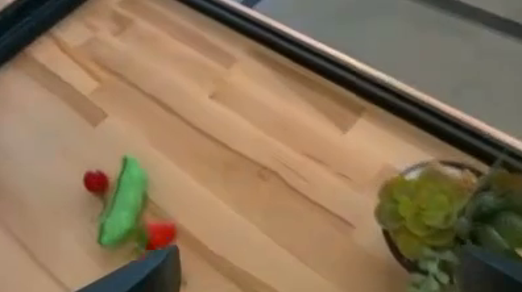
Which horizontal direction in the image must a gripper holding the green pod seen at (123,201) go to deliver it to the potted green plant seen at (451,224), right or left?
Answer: right
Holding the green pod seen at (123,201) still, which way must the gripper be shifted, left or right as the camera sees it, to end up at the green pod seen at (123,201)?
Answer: left
